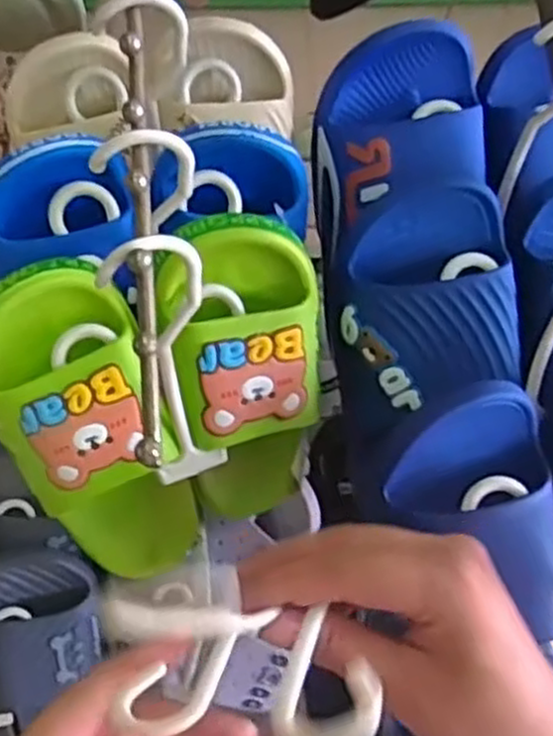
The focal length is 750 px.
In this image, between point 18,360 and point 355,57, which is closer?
point 18,360

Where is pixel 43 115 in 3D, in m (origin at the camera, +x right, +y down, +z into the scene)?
(-0.141, -0.152, 0.445)

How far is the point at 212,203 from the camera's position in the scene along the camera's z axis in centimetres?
43.1

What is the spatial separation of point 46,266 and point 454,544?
0.238 metres

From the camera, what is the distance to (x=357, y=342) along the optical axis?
44.8 cm

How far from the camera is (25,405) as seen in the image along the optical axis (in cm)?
38.1

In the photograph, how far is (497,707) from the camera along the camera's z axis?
30.4 centimetres

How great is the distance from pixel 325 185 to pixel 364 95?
2.37 inches

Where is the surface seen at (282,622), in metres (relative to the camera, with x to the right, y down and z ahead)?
(0.002, 0.104, 0.308)

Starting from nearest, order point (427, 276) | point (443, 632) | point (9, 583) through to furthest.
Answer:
1. point (443, 632)
2. point (427, 276)
3. point (9, 583)

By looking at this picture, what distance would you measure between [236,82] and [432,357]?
204 millimetres

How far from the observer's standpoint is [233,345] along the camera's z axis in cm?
39.9

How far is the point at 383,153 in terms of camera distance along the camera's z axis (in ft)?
1.545

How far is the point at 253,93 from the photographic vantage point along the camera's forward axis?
0.468 meters

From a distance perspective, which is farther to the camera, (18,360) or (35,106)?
(35,106)

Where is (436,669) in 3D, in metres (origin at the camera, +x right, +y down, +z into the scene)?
(0.063, 0.120, 0.304)

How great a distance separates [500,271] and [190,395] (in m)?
0.191

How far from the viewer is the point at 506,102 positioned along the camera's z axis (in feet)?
1.599

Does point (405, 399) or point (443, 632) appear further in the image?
point (405, 399)

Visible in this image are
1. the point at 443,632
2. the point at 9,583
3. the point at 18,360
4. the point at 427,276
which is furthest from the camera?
the point at 9,583

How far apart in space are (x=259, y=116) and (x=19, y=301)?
19.2cm

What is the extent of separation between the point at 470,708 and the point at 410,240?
24.9cm
